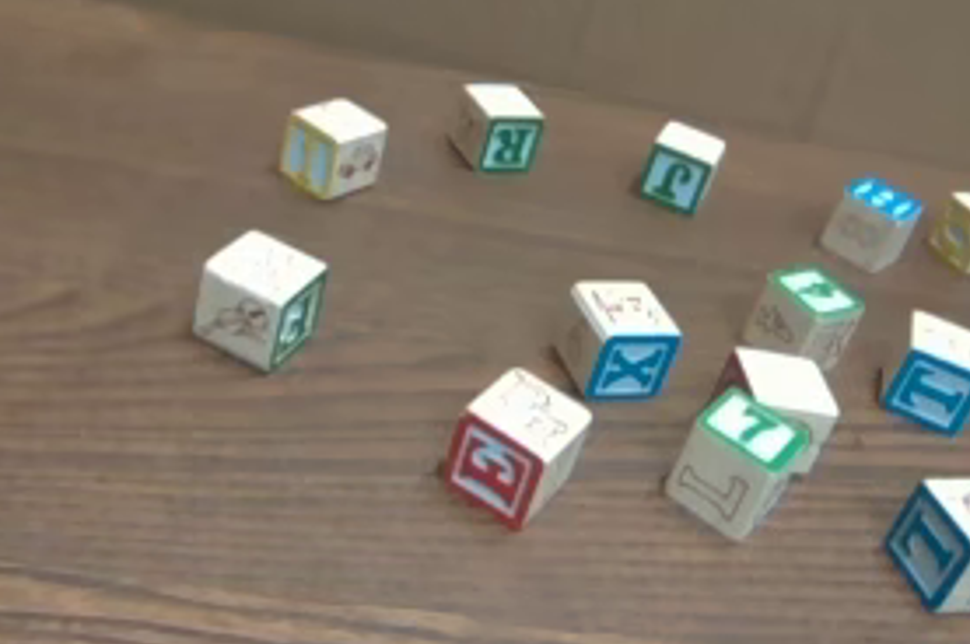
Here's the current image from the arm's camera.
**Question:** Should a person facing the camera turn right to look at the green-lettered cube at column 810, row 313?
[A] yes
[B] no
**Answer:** [B]

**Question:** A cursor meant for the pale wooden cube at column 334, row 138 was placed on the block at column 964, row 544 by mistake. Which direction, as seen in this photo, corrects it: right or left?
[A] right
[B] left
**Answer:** [B]

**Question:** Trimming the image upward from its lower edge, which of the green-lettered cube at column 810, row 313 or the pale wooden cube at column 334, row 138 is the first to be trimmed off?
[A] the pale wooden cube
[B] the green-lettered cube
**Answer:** [B]

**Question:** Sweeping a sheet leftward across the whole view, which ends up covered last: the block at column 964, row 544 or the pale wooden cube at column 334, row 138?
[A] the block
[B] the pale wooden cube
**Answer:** [B]

